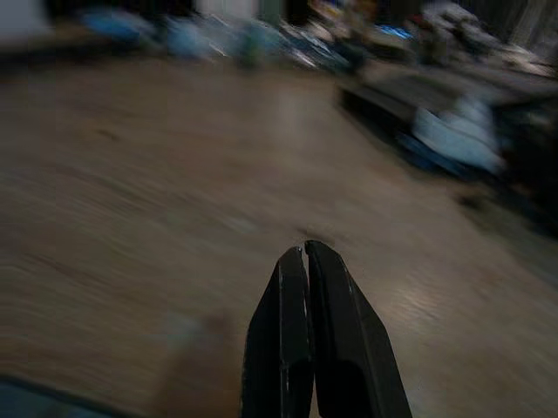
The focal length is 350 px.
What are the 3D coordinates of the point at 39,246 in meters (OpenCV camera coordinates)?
(-0.127, 0.023, 0.187)

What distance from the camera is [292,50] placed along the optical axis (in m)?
0.514

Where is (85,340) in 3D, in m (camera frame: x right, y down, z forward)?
(-0.081, 0.057, 0.147)

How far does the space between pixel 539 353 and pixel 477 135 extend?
0.693 ft

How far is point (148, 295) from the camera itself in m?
0.170

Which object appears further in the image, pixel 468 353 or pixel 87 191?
pixel 87 191

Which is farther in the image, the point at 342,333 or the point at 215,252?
the point at 215,252

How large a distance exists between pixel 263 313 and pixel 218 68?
0.494 metres

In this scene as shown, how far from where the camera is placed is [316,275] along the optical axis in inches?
3.38

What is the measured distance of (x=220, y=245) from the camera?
20.7 centimetres

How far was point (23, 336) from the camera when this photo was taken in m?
0.146

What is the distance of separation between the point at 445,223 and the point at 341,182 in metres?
0.083

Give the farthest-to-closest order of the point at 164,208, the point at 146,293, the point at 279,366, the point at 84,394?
the point at 164,208
the point at 146,293
the point at 84,394
the point at 279,366

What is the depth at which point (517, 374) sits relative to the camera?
0.525 ft

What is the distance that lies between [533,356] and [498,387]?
3.2 centimetres

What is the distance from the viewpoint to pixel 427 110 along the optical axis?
0.360 metres

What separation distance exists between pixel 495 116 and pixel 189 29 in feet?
1.322

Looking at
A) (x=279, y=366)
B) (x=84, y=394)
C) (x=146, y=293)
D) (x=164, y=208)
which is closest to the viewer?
(x=279, y=366)

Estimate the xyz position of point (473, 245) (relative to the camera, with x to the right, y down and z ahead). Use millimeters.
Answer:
(130, 28, 240)

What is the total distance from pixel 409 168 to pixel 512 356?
0.619 ft

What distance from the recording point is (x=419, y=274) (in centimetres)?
20.7

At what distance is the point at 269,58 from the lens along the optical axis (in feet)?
1.643

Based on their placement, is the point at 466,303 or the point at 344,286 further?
the point at 466,303
